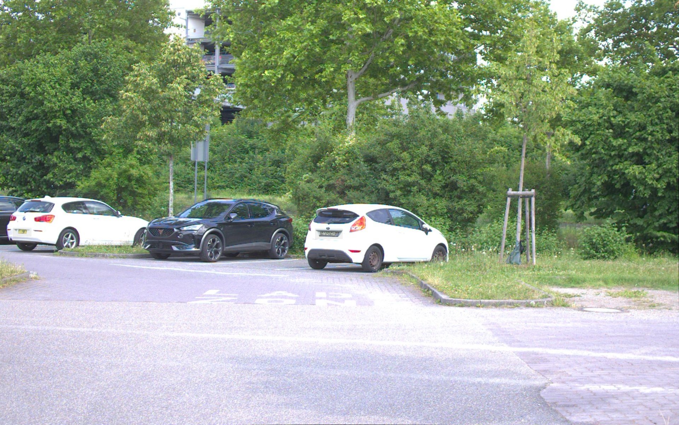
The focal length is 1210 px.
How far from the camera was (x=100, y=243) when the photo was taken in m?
31.8

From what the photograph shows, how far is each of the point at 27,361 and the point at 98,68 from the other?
35.0 meters

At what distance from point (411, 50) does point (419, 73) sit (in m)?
4.34

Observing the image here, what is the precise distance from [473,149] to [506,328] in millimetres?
21285

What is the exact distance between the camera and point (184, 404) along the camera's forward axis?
8526 mm

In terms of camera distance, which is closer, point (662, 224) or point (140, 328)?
point (140, 328)

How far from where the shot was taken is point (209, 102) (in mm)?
32105

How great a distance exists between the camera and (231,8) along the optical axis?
151 ft

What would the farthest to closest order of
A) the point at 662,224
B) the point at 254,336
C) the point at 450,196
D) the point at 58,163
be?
the point at 58,163 → the point at 450,196 → the point at 662,224 → the point at 254,336

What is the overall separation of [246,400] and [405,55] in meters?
38.5

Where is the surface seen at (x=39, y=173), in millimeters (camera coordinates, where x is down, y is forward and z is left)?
(-1241, 43805, 10780)

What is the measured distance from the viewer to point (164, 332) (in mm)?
12858

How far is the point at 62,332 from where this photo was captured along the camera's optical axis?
12.6 m

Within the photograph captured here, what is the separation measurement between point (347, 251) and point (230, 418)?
1765 centimetres

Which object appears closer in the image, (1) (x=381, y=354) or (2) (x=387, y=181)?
(1) (x=381, y=354)

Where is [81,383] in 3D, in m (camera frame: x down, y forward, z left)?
(1.36, 9.48, 2.00)

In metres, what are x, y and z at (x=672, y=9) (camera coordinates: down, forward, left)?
(-6.19, 38.01, -10.52)

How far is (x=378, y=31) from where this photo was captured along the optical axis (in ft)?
138

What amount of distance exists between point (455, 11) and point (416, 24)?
1458 millimetres

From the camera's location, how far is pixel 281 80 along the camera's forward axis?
43.8 meters

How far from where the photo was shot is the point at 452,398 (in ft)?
29.2

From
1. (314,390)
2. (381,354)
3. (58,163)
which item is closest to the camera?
(314,390)

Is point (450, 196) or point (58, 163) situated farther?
point (58, 163)
